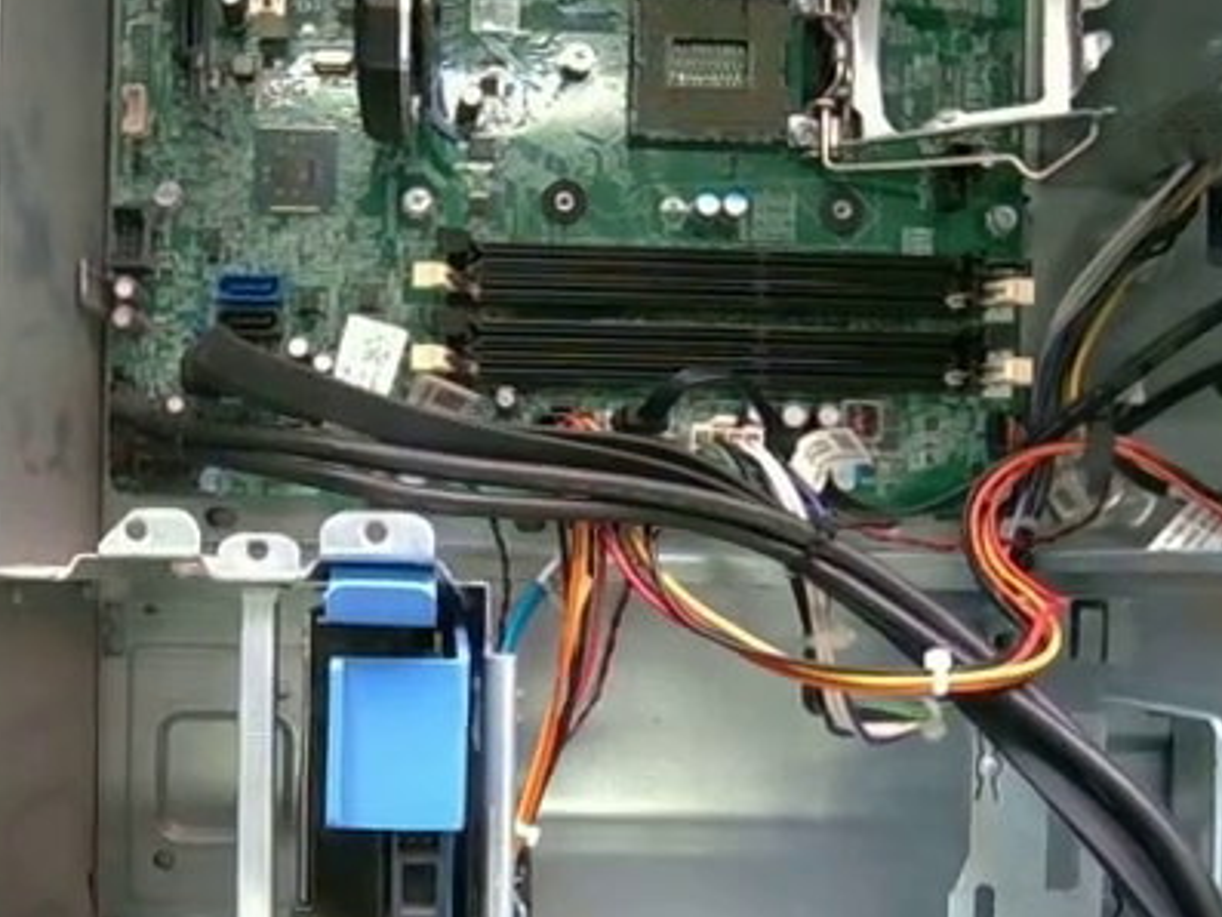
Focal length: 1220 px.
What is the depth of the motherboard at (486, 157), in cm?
32.5
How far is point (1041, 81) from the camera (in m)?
0.31
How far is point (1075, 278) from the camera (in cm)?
32.5
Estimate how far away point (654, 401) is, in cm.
29.6
